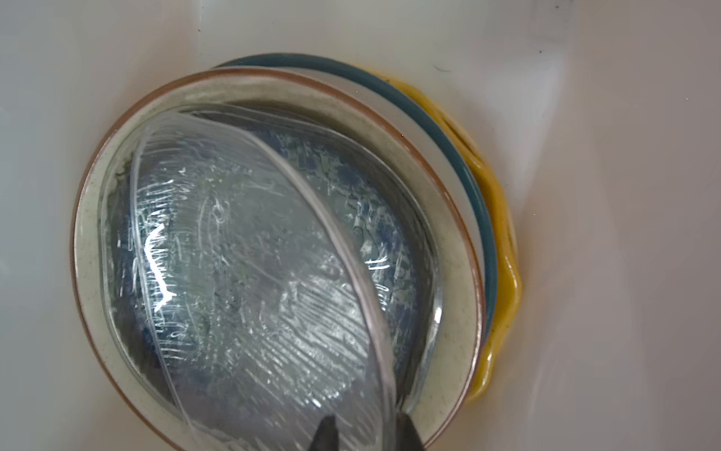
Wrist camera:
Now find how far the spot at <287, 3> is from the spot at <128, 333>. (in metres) I'd say 0.168 metres.
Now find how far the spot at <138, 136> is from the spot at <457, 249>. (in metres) I'd say 0.127 metres.
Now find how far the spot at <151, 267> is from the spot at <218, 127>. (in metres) I'd say 0.068 metres.
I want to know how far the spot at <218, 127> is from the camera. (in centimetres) That's 14.2 centimetres.
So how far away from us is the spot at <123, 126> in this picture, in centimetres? Around 14.2 centimetres.
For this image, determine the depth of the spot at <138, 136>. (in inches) 5.6 inches or so.
